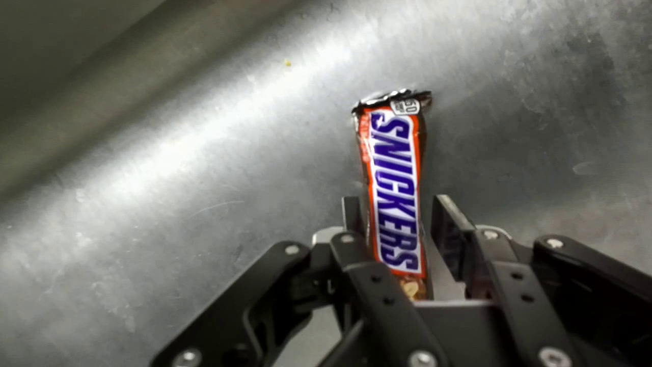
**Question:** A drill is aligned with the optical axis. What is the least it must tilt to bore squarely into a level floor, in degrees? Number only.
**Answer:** 15

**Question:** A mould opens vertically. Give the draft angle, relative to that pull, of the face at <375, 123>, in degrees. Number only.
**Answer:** 78

